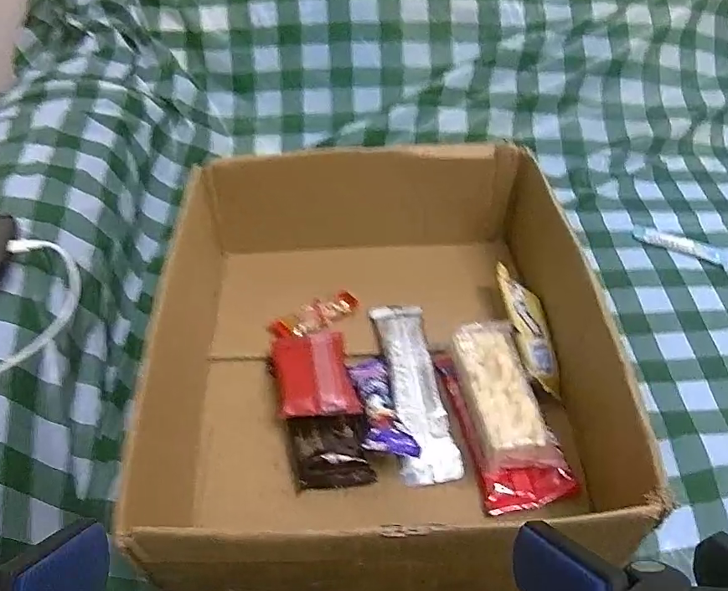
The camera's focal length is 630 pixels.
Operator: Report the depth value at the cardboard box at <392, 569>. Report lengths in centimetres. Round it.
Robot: 28
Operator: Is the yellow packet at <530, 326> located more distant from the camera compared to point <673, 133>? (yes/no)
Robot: no
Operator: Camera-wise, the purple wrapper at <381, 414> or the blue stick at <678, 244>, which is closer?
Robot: purple wrapper
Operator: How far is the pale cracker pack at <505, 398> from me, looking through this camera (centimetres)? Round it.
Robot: 39
